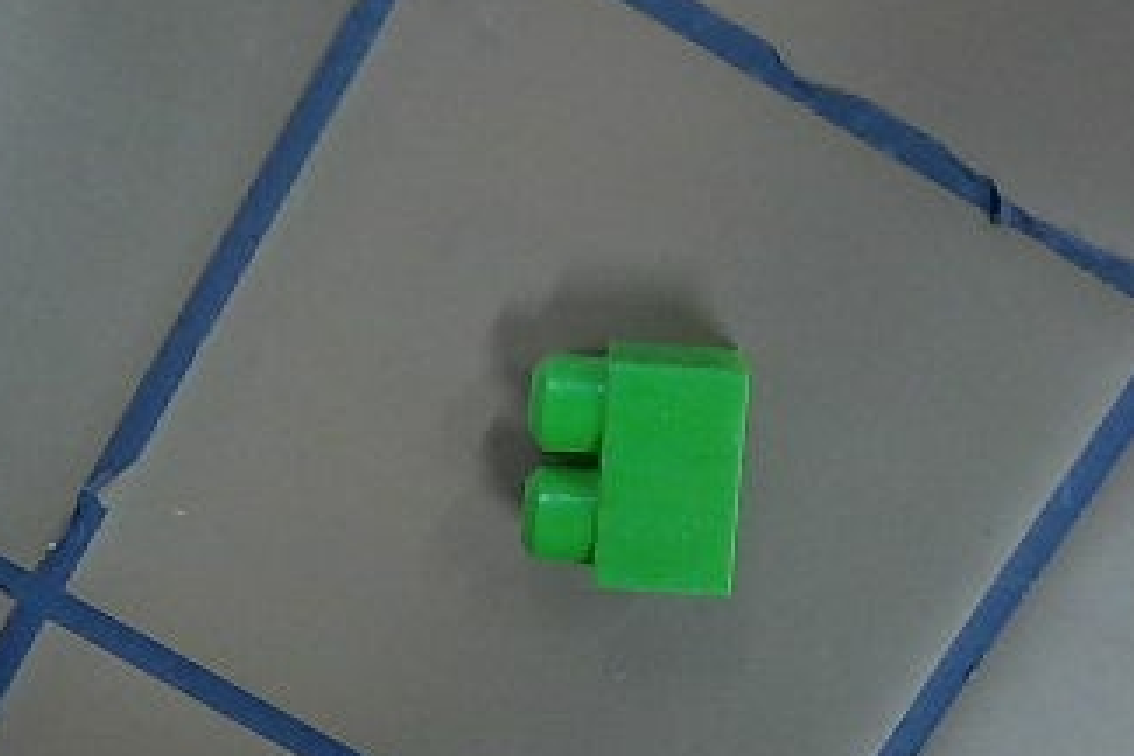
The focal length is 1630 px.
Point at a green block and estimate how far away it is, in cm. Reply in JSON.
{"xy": [642, 421], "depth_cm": 42.7}
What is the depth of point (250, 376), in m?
0.46
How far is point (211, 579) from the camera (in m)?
0.47
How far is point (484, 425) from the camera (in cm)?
46.3
